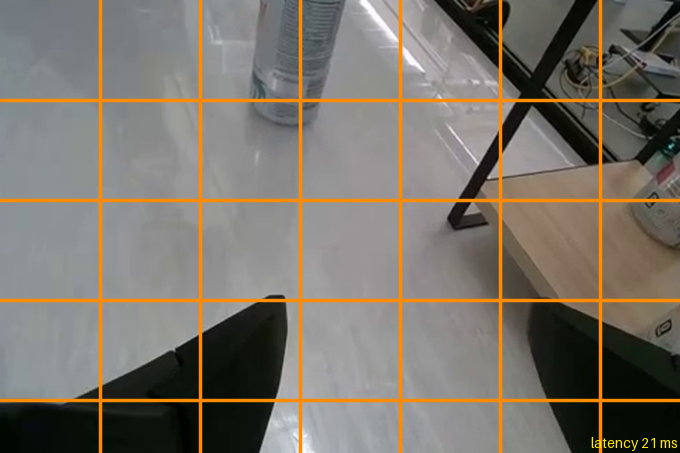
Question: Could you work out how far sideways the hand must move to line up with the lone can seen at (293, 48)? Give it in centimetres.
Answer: left 6.4

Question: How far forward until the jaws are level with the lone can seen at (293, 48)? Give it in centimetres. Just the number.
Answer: 25.7

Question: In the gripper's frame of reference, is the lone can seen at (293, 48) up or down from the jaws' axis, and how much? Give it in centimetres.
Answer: up 6.9

